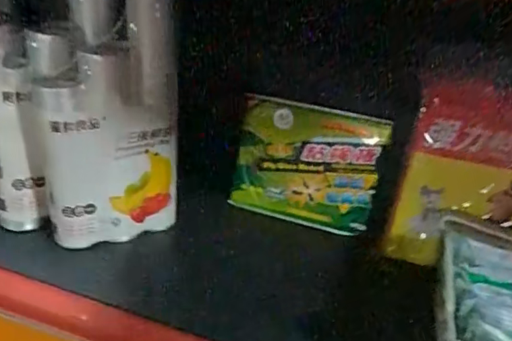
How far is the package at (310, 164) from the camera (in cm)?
62.2
